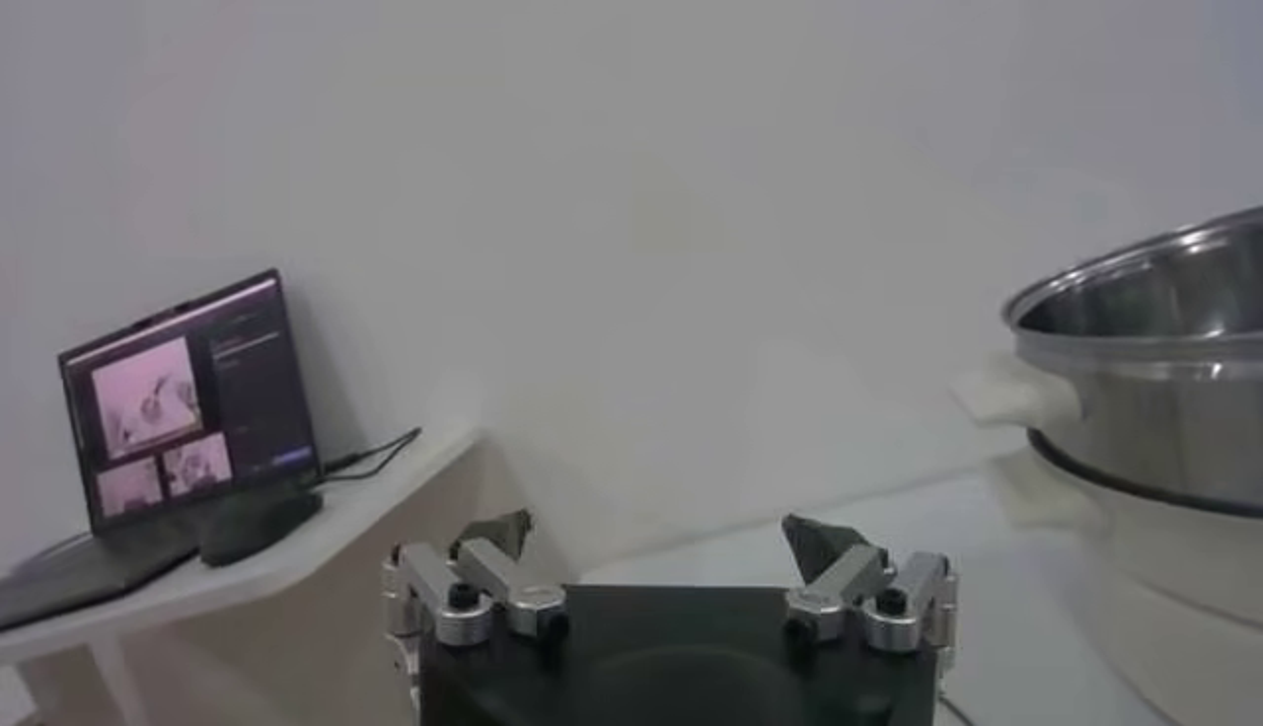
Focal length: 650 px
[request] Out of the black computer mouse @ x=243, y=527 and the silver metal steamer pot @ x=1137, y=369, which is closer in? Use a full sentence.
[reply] Checking the black computer mouse @ x=243, y=527 against the silver metal steamer pot @ x=1137, y=369, the one with less depth is the silver metal steamer pot.
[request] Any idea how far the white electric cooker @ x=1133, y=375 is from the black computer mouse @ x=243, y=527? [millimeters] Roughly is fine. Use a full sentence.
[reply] As the crow flies, the white electric cooker @ x=1133, y=375 to the black computer mouse @ x=243, y=527 is 592 mm.
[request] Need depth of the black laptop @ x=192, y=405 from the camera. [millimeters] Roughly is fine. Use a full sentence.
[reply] From where the picture was taken, the black laptop @ x=192, y=405 is about 800 mm away.
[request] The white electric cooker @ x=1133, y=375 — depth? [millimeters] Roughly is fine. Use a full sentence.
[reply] The range from the camera to the white electric cooker @ x=1133, y=375 is 277 mm.
